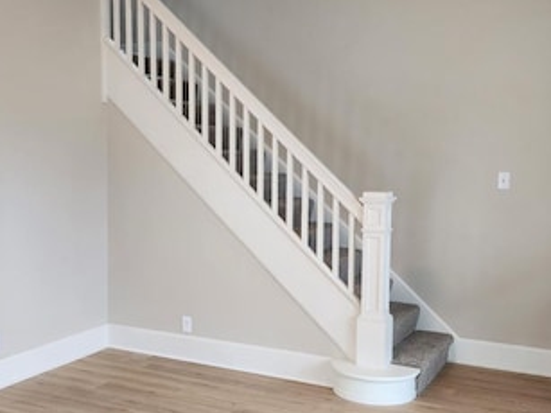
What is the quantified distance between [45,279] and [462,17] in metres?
3.27

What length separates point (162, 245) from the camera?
513cm

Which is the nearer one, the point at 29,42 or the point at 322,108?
the point at 29,42

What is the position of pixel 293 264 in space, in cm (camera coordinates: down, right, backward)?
(37, 11, -472)

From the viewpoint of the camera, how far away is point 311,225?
5417 mm

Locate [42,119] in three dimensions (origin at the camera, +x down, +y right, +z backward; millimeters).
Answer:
(-566, -1516, -4646)

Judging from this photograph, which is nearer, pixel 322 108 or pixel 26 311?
pixel 26 311

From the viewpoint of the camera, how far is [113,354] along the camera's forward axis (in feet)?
17.1

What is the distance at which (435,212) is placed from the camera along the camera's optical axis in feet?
17.2

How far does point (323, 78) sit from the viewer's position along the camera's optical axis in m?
5.52

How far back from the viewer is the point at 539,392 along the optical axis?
4.68 metres

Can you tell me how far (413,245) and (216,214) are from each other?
4.71ft

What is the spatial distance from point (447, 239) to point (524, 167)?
0.68 metres

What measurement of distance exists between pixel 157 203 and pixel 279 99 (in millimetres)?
1286

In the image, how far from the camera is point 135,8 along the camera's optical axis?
5.54 metres

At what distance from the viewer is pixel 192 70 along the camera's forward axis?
5.01m

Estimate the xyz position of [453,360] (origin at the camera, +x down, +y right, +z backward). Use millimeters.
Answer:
(1066, 1213, -5244)

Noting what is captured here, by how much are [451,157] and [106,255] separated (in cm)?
253

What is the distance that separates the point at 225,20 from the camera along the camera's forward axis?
583cm

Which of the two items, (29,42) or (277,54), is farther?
(277,54)

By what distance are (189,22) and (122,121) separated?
4.05 feet
